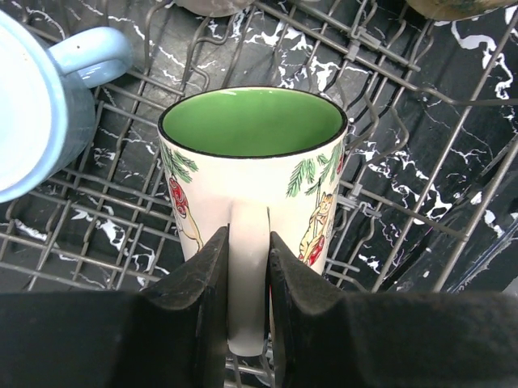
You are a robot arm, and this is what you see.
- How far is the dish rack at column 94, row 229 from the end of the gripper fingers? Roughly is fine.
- 18 centimeters
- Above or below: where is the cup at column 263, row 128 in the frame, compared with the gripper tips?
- above
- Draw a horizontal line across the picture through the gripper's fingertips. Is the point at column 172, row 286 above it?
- no
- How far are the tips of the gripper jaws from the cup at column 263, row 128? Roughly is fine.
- 10 centimeters
